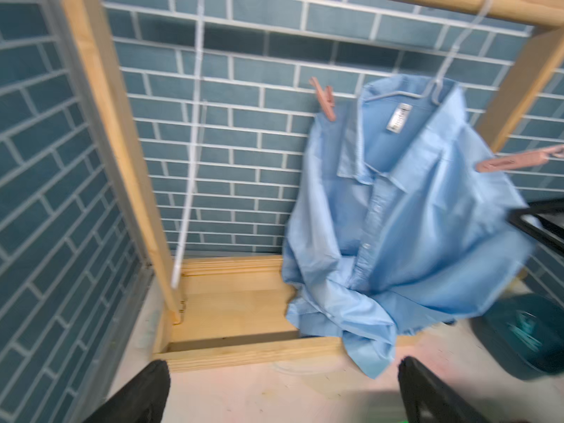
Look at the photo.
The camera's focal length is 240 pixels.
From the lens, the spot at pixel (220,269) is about 59.6 centimetres away.
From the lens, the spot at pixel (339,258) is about 47.2 centimetres away.
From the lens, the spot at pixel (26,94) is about 35.7 centimetres away.
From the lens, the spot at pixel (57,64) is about 39.1 centimetres away.
